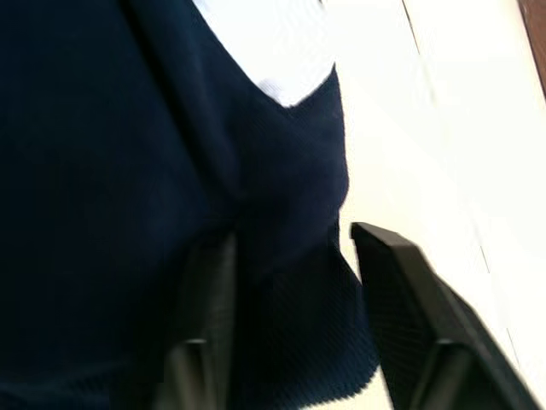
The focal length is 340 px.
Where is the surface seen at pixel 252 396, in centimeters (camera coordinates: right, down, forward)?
(-0.4, 4.5, 7.8)

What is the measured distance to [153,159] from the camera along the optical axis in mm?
76

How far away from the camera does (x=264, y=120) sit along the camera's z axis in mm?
88

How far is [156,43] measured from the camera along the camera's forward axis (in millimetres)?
75

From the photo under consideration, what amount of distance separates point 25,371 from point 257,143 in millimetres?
69

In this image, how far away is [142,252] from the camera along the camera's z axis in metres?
0.073

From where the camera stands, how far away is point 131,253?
72 millimetres

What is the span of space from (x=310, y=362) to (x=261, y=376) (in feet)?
0.039

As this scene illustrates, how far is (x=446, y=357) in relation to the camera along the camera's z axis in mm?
56

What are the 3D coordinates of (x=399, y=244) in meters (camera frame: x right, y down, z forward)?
(0.029, 0.009, 0.075)

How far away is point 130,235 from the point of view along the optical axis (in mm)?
72

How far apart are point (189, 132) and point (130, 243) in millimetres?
29

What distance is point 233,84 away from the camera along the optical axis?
0.085 m

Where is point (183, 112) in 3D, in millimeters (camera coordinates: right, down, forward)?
(-20, -22, 80)

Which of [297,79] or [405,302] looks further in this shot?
[297,79]

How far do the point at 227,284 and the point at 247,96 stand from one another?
0.047 meters

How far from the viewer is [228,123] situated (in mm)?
84

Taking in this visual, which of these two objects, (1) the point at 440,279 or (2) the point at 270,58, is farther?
(2) the point at 270,58

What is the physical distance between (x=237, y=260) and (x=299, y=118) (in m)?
0.041

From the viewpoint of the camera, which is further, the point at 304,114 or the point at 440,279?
the point at 304,114

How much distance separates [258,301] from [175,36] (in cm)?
6.6
